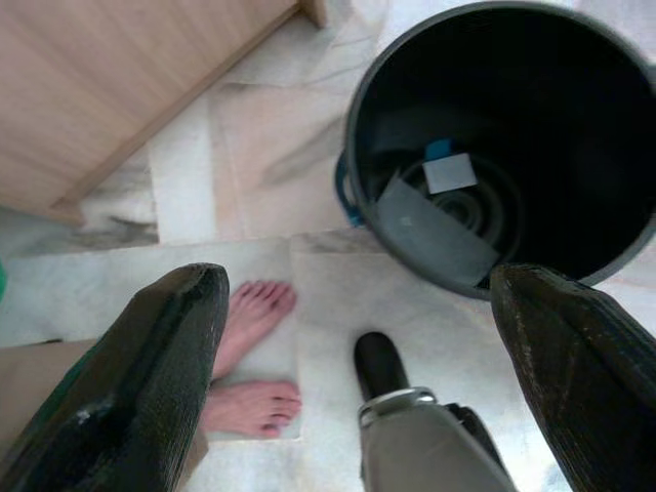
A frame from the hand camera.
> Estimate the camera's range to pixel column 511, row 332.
~9.2 cm
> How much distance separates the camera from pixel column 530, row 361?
~8.5 cm
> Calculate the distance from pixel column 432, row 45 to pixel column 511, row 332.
~41.0 cm
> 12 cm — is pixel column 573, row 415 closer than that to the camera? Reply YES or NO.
YES
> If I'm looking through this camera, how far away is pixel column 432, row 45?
~42.5 cm
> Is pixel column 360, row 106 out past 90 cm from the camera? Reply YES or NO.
NO
